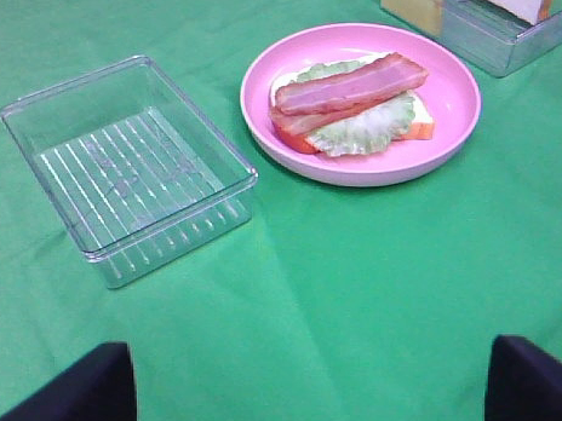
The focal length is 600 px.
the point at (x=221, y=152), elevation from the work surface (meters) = 0.036
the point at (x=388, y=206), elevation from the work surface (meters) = 0.000
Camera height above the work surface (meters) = 0.357
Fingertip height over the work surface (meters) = 0.245
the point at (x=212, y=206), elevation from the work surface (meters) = 0.037
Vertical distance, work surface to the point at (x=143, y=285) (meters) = 0.000
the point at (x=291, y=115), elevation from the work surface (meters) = 0.033
